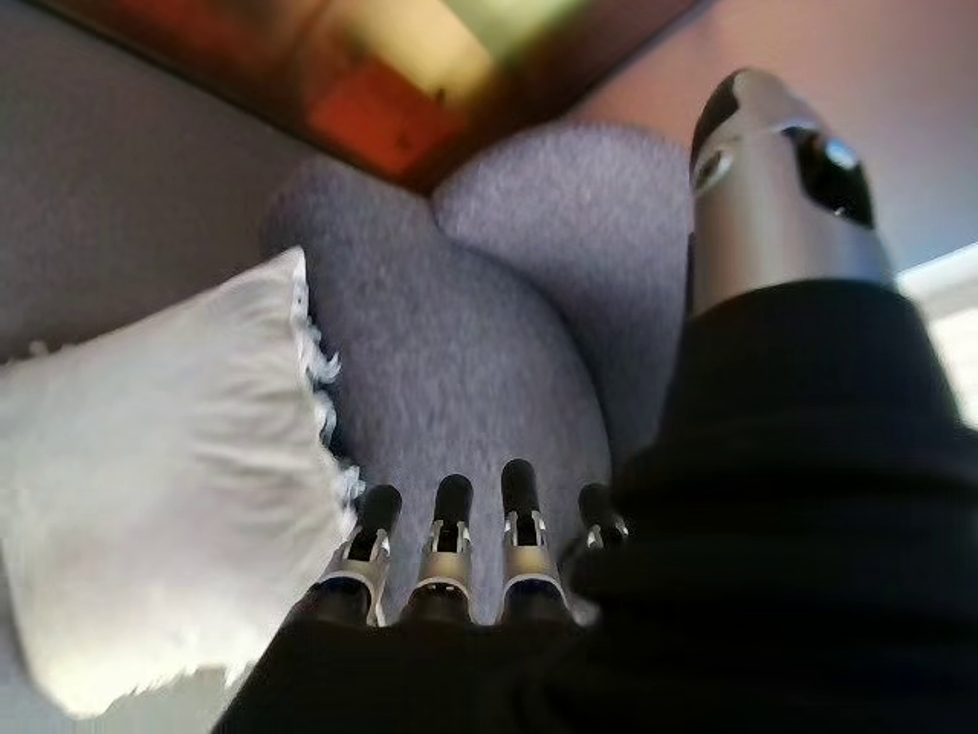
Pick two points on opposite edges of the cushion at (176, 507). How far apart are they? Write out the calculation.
Physical span ~ 32.6 cm
Edge pixels: (131, 325), (216, 666)
Span in the image = sqrt((216 - 131)**2 + (666 - 325)**2) = 351 px
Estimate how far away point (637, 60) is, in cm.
112.2
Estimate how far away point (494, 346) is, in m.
0.65
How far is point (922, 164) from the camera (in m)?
0.83
